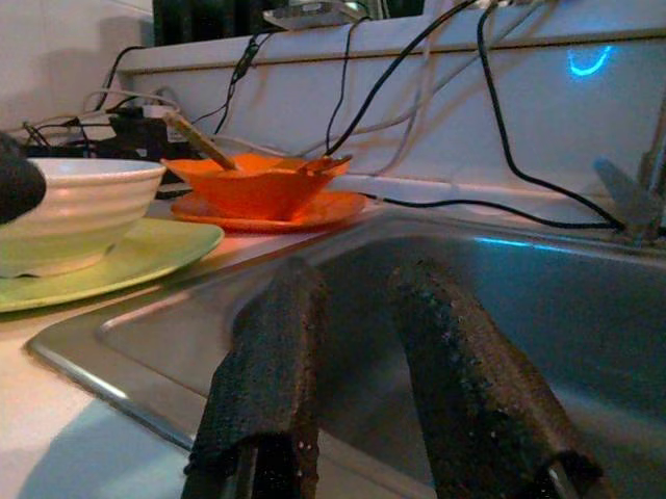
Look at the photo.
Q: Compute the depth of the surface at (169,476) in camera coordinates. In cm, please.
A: Approx. 12.6 cm.
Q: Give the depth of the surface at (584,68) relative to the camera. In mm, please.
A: Approx. 423 mm.
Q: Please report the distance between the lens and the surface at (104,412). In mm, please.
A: Approx. 152 mm.
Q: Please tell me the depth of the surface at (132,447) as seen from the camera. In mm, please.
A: Approx. 136 mm.
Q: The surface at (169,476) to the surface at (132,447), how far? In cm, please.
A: Approx. 1.9 cm.
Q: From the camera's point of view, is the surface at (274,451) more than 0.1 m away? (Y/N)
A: N.
